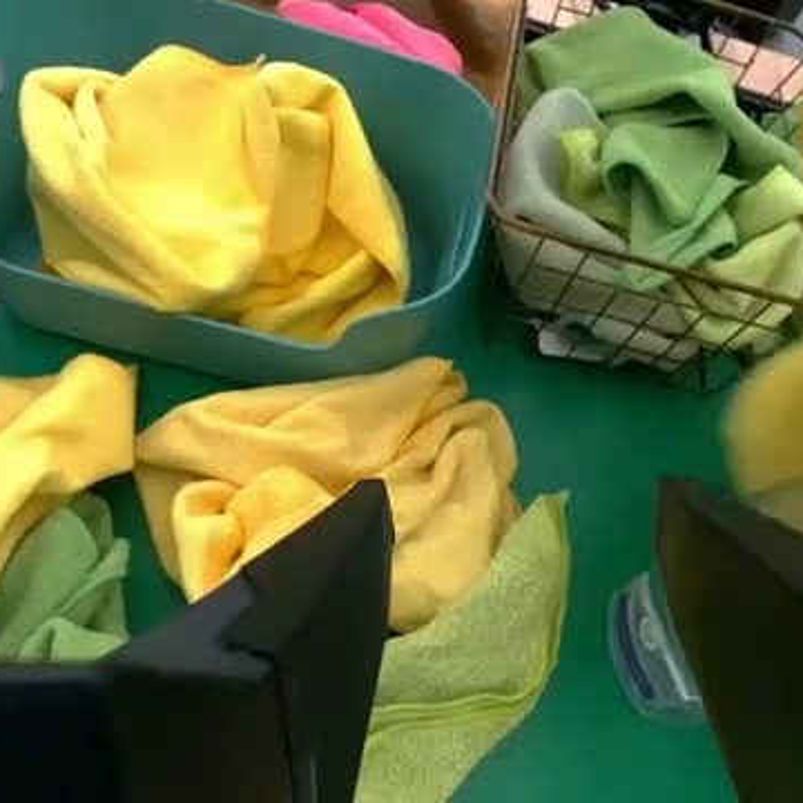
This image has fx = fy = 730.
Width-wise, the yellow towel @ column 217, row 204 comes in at 17.7 cm.
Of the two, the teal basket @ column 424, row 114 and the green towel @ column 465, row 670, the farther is the teal basket.
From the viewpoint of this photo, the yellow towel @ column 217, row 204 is 36.2 cm away.
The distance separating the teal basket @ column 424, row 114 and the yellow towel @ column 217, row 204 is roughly 14.6 cm.
